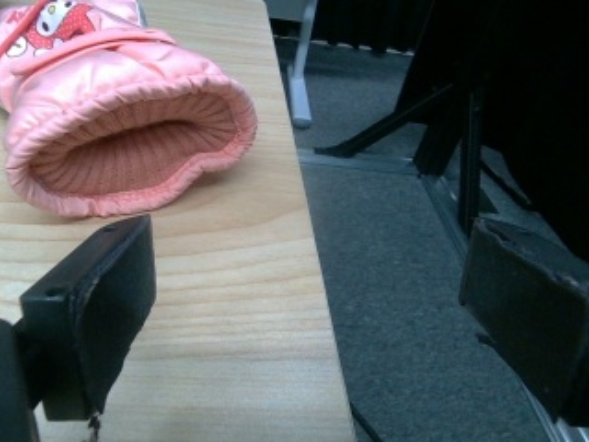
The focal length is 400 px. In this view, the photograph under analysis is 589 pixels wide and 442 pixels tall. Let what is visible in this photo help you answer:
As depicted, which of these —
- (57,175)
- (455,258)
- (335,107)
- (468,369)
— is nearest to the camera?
(57,175)

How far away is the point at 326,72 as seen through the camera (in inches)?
73.43

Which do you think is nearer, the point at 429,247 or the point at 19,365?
the point at 19,365

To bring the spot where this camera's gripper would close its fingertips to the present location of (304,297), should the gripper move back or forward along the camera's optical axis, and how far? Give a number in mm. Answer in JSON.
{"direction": "forward", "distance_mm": 40}

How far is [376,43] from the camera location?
2.211 metres

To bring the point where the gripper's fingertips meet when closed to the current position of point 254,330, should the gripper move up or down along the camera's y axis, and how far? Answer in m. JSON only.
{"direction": "down", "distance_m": 0.032}

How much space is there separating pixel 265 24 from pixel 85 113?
29.4cm

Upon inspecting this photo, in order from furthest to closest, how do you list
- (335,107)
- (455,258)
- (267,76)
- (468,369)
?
(335,107) > (455,258) > (468,369) > (267,76)

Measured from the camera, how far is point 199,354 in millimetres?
128

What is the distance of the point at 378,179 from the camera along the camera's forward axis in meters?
1.311

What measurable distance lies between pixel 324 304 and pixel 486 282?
72mm

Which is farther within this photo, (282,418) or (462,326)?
(462,326)

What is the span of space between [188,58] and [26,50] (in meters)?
0.096

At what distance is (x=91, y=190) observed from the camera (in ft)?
0.518

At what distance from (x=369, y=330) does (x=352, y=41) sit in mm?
1781

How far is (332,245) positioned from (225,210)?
0.881m

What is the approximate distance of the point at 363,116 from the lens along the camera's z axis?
5.258 feet

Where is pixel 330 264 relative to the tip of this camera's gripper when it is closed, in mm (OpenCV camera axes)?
(87, 101, 889)

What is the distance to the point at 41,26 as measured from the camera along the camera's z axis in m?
0.187

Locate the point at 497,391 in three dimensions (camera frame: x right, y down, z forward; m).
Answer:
(0.413, 0.347, 0.838)

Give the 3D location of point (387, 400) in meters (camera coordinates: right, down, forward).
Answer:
(0.177, 0.344, 0.776)

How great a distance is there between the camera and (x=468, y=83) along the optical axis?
43.57 inches

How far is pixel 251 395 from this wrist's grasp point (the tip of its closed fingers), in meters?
0.050

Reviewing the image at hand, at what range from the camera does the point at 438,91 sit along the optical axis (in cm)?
122.2

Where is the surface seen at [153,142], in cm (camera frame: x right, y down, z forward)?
(-6.0, -3.3, 16.6)

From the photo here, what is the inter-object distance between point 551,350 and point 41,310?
0.272 feet
